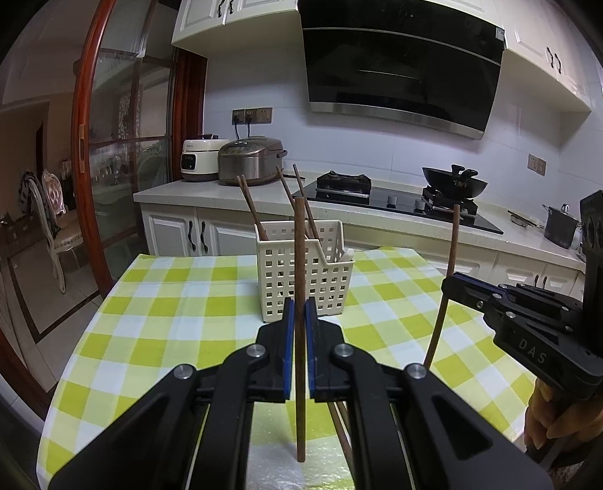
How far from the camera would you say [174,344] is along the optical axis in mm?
301

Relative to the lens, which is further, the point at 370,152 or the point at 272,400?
the point at 370,152

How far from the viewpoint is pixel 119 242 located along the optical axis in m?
1.00

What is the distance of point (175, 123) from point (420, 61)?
1.38 metres

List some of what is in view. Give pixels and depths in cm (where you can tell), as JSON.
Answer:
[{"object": "white slotted utensil basket", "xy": [305, 279]}, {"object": "glass door", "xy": [122, 149]}, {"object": "wok", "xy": [454, 183], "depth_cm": 73.0}, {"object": "gas hob", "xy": [397, 200]}, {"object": "steel pot", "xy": [561, 225]}, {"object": "counter", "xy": [210, 189]}]

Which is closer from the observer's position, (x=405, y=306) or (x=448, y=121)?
(x=405, y=306)

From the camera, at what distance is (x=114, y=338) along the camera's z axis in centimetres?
27.9

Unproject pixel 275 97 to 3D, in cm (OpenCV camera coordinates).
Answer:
(-14.6, -83.0, 114.0)

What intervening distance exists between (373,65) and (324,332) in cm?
110.7

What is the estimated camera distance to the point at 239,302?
41.8 cm

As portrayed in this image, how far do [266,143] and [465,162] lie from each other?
1.05 meters

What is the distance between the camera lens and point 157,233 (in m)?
0.97

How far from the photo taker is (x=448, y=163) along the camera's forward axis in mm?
1031

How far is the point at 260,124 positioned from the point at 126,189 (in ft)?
2.78

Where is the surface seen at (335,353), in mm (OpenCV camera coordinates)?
(12, 38, 75)

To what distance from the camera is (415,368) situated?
65mm

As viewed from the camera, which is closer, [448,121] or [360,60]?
[360,60]

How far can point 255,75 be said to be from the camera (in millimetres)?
1105
